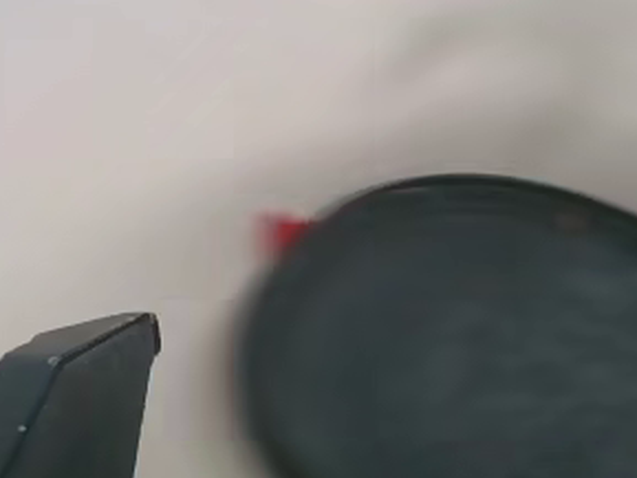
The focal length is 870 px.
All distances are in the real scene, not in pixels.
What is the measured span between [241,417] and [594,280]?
13.1 cm

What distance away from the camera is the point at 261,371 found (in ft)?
0.848

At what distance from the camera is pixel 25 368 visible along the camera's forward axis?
0.076 m

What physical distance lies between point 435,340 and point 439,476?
0.053 meters

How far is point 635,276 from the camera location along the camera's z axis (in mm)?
298

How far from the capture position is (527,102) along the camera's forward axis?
0.413m

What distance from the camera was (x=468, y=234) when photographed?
0.312 meters

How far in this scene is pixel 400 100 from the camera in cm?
41.1

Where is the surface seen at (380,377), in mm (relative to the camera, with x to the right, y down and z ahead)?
(18, 42, 256)

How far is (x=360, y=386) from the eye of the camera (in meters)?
0.253

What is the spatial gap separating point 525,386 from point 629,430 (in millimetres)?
32

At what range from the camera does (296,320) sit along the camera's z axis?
27.3cm

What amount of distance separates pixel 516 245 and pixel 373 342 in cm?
7.4

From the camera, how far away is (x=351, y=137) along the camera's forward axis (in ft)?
1.256

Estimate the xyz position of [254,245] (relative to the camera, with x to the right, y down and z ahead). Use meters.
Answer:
(-0.023, 0.003, 0.321)

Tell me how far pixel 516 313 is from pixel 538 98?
6.72 inches

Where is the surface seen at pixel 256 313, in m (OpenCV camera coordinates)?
(-0.019, 0.024, 0.276)
